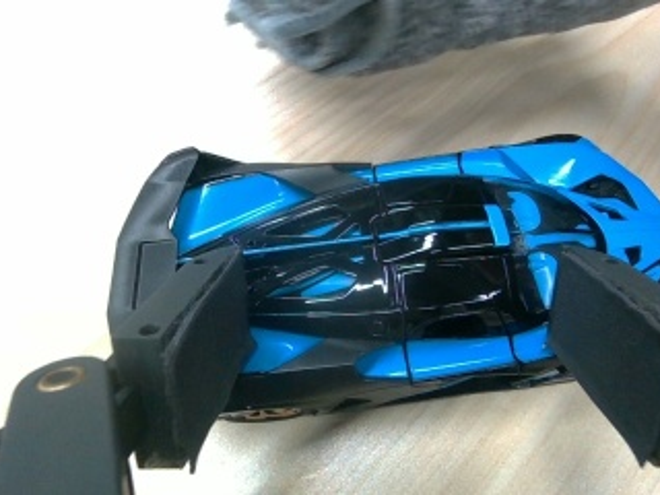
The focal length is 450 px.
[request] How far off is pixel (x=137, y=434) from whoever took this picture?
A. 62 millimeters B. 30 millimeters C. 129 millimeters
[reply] A.
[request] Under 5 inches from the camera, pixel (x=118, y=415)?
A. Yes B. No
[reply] A.
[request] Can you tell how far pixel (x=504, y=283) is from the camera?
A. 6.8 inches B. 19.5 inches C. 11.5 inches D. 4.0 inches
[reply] D.
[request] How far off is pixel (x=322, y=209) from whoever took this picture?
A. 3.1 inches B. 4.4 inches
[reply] B.
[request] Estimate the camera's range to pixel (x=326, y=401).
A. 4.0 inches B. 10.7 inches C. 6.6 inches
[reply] A.
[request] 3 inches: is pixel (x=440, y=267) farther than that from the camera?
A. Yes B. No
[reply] A.
